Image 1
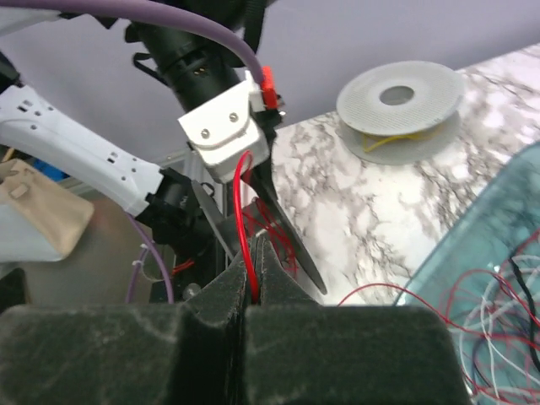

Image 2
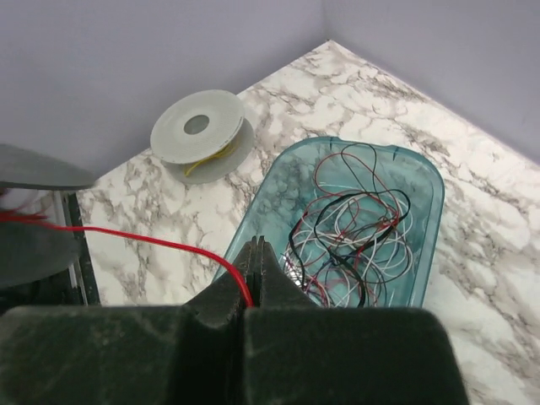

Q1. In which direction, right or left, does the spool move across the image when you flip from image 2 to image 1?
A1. Right.

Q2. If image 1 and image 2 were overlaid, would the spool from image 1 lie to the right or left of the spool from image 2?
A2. Right.

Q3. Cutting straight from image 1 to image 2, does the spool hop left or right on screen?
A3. Left.

